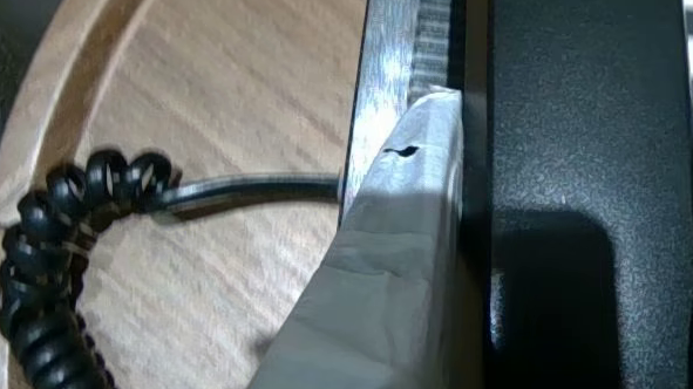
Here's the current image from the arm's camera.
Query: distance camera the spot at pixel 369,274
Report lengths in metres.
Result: 0.083 metres
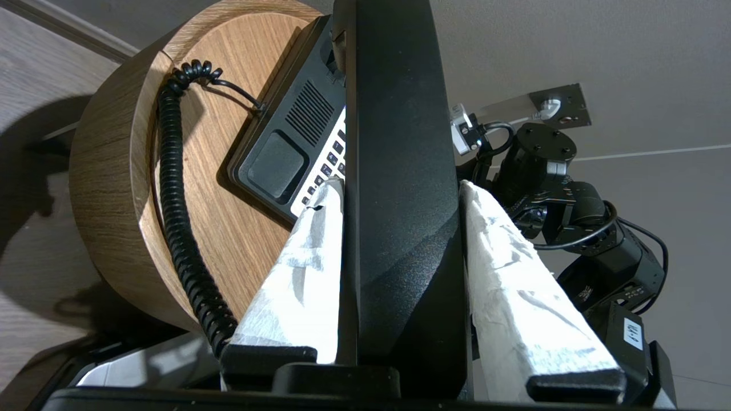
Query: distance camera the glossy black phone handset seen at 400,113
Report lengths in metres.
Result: 0.117 metres
